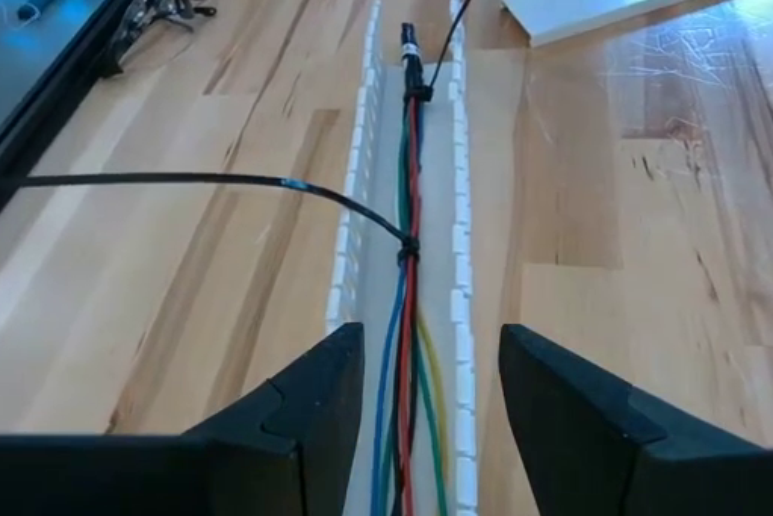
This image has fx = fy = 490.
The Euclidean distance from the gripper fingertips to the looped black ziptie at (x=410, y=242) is 13.6 centimeters.
